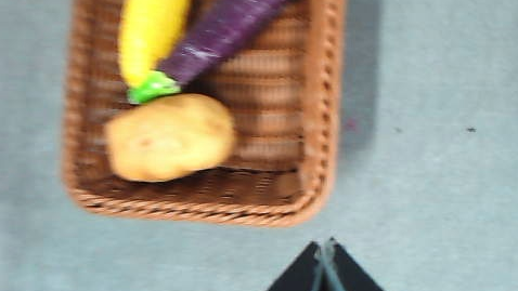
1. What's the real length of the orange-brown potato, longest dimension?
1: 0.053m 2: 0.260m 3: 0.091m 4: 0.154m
3
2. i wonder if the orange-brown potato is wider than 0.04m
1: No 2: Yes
2
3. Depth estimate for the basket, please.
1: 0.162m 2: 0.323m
2
